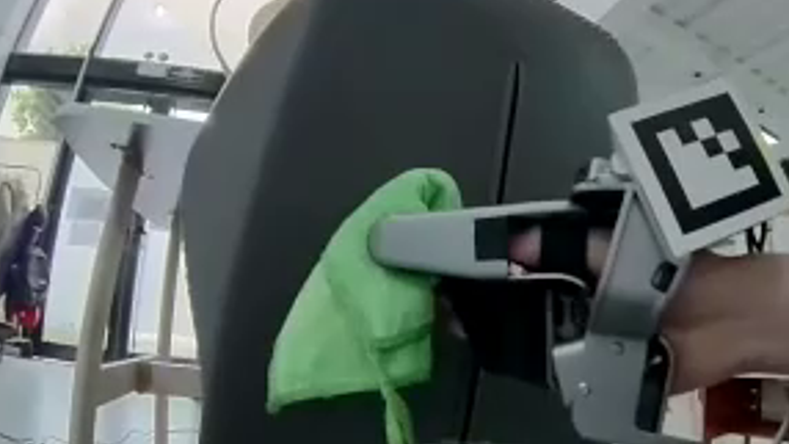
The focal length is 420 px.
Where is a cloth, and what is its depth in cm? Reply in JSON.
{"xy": [362, 313], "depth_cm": 19.6}
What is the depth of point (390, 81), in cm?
26.9
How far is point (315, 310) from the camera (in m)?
0.201
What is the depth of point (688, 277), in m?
0.161
